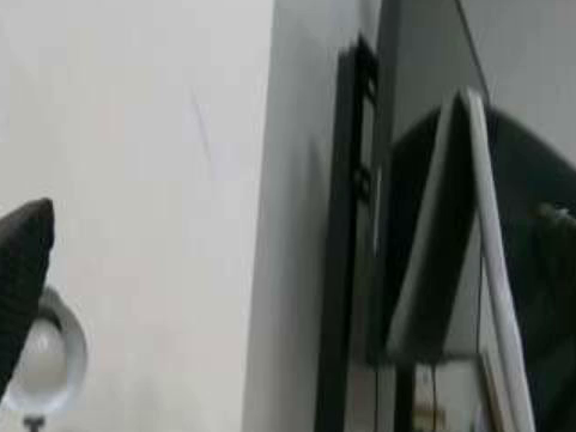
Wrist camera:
camera to the surface at (145, 373) distance pls
(A) 1.372 m
(B) 0.962 m
Answer: B
What's the camera depth reading for the surface at (214, 128)?
(A) 0.961 m
(B) 1.501 m
Answer: A
Need depth of the surface at (270, 62) from the camera.
(A) 0.228 m
(B) 0.936 m
(C) 0.462 m
Answer: B
Say which is nearer to the lens: the surface at (71, 114) or the surface at (52, 320).
(A) the surface at (71, 114)
(B) the surface at (52, 320)
Answer: B
Give me the depth of the surface at (285, 53).
(A) 1.826 m
(B) 0.977 m
(C) 0.523 m
Answer: B
What's the distance to the surface at (17, 14) from the camera position?
(A) 1.193 m
(B) 2.235 m
Answer: A
How far is the surface at (145, 373) away from the surface at (214, 128)?
(A) 0.178 m
(B) 0.328 m
(C) 0.097 m
Answer: B
